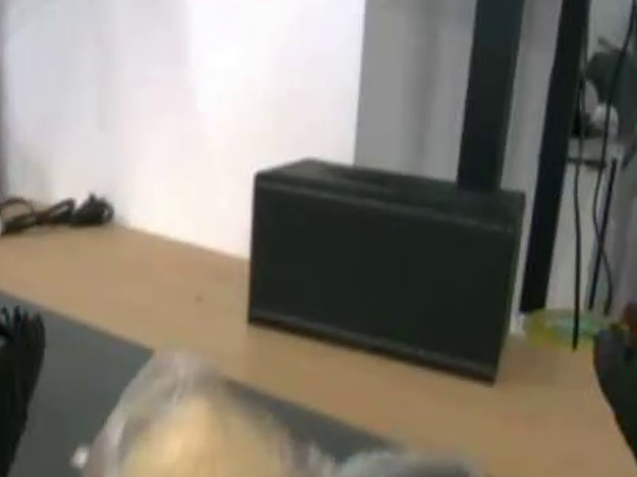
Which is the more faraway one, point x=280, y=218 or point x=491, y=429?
point x=280, y=218
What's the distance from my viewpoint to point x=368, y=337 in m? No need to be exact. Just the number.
0.51
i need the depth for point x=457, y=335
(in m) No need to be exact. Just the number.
0.48
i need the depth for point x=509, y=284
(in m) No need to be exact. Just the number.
0.47
